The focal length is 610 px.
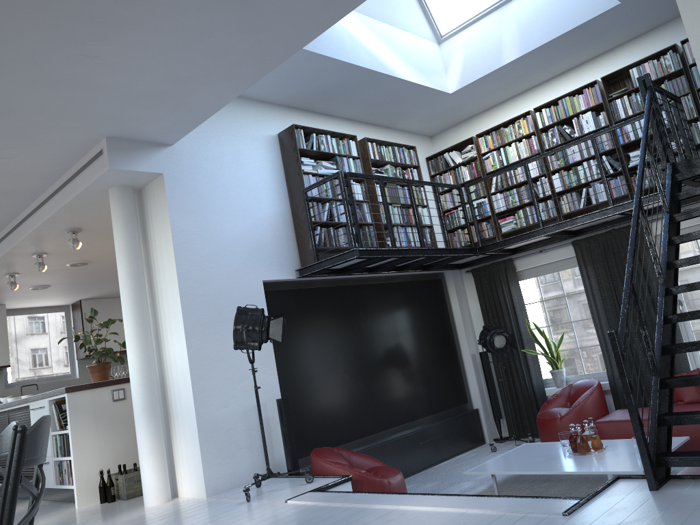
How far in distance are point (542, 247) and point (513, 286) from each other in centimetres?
65

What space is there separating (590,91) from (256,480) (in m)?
5.75

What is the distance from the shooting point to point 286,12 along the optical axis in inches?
163

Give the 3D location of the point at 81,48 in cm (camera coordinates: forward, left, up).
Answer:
(410, 182, 129)

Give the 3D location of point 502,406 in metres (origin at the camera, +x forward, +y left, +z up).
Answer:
(8.35, -2.11, -2.32)

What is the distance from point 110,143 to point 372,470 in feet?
12.5

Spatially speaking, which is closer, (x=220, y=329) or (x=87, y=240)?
(x=220, y=329)

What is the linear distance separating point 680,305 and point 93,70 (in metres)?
6.48

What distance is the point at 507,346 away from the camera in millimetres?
8233

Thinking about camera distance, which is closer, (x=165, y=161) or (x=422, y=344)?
(x=165, y=161)

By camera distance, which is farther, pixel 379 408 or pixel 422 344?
pixel 422 344

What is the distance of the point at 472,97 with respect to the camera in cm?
808

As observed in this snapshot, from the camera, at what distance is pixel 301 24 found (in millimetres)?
4325

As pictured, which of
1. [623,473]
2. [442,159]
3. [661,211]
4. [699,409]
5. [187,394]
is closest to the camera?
[623,473]

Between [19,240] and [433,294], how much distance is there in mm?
5317

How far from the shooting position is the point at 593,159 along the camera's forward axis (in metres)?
7.47

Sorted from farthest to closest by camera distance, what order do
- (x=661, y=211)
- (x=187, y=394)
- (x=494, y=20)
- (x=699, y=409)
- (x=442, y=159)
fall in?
(x=442, y=159)
(x=494, y=20)
(x=661, y=211)
(x=699, y=409)
(x=187, y=394)

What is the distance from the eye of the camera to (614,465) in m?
4.91

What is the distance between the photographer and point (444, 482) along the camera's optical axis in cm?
648

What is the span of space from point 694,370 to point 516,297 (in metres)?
2.35

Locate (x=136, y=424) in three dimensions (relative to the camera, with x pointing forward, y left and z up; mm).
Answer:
(5554, 1959, -1711)

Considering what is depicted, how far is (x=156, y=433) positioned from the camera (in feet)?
18.2

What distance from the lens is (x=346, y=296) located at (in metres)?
7.29
